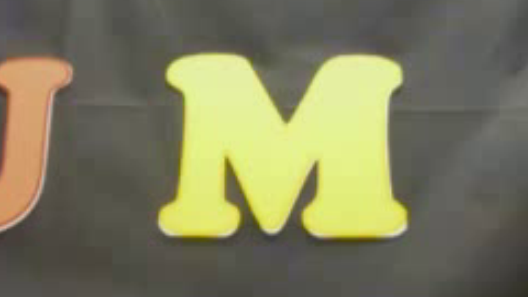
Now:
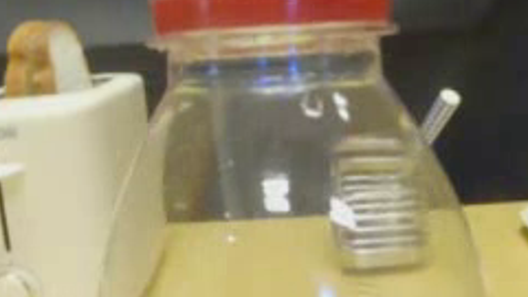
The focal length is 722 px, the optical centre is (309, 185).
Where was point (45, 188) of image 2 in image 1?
out of view
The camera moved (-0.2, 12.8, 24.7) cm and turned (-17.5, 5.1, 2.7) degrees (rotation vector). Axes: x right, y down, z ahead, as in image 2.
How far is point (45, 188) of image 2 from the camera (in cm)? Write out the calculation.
Same point in image 1: out of view, so can't triangulate
Depth ≈ 42.1 cm
